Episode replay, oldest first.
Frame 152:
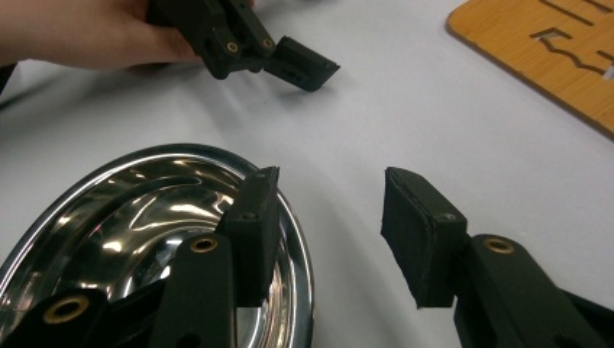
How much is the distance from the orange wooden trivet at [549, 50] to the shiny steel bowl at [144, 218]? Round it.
approx. 24cm
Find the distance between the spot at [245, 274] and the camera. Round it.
approx. 7cm
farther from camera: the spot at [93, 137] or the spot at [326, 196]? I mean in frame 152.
the spot at [93, 137]
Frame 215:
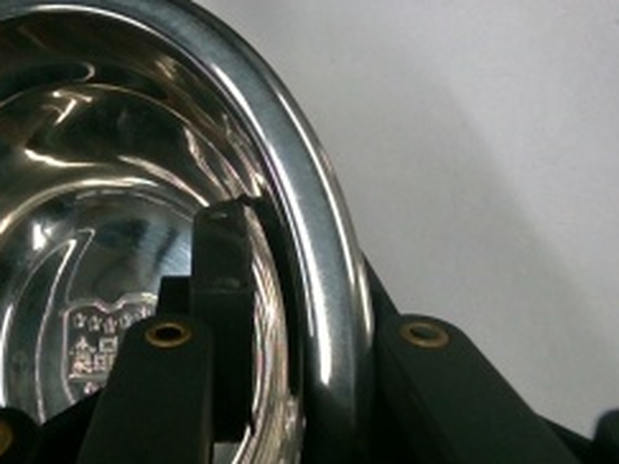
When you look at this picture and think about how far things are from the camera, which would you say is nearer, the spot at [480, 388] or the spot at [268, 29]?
the spot at [480, 388]
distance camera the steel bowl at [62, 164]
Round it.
approx. 14cm
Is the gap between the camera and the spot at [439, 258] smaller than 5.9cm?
nope
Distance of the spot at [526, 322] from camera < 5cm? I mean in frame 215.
nope
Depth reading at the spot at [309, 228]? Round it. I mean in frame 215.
approx. 8cm
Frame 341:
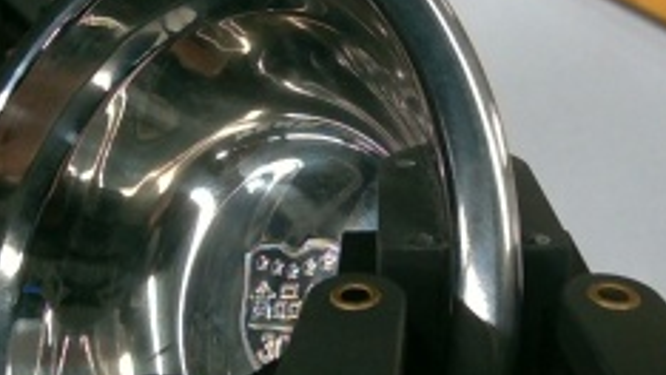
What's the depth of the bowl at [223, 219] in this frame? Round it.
approx. 17cm
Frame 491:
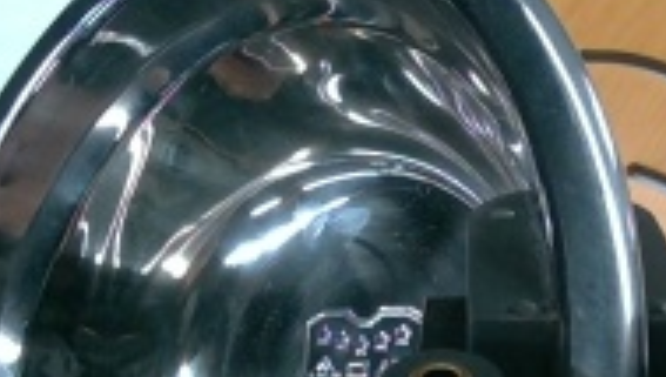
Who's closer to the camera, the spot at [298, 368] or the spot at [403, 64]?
the spot at [403, 64]
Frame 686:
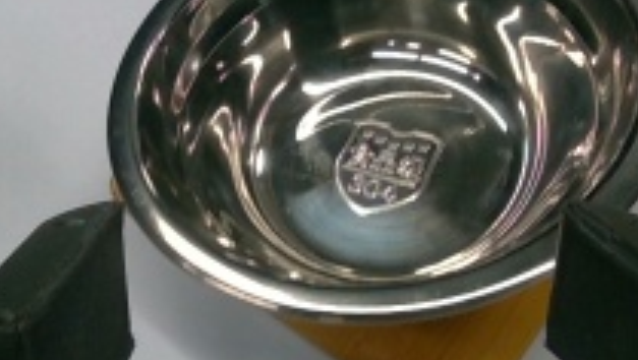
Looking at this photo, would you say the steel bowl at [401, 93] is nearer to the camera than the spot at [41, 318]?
nope
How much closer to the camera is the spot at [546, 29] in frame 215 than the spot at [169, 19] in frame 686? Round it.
6cm
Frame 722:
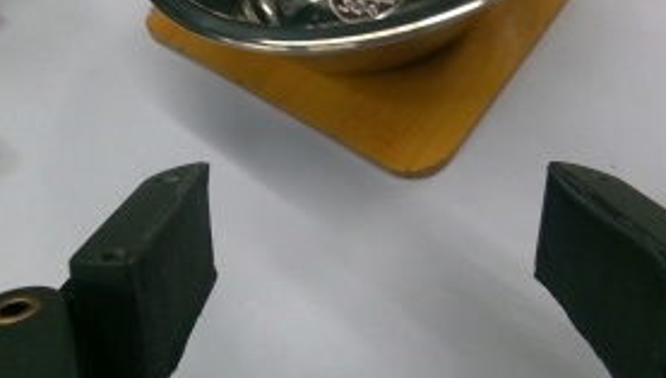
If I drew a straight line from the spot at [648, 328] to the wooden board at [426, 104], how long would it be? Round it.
approx. 10cm
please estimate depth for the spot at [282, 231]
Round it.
approx. 16cm
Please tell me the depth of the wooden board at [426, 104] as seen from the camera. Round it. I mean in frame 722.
approx. 16cm
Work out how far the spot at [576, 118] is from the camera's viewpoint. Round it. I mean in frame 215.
approx. 12cm
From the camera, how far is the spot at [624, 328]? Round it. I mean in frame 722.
approx. 8cm
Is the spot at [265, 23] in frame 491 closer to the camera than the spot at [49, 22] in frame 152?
yep
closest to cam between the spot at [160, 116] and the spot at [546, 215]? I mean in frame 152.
the spot at [546, 215]
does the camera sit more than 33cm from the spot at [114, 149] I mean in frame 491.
nope
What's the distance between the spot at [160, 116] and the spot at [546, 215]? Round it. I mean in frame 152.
approx. 24cm
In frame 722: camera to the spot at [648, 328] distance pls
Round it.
approx. 7cm
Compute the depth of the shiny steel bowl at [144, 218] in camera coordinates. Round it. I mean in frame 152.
approx. 16cm
